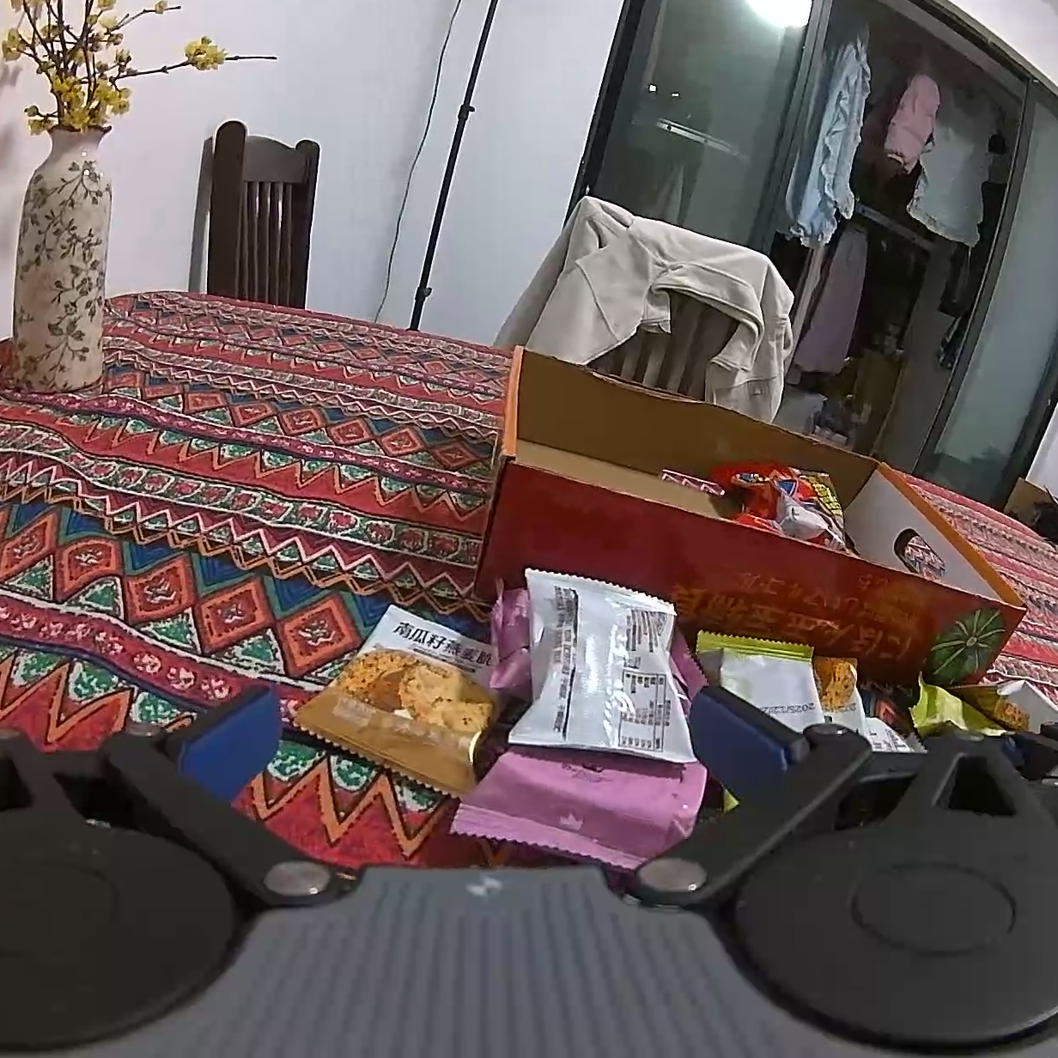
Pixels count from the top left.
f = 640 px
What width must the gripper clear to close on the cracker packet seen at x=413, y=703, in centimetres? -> 5.4 cm
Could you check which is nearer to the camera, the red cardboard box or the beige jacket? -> the red cardboard box
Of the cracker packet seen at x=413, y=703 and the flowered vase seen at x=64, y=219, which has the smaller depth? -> the cracker packet
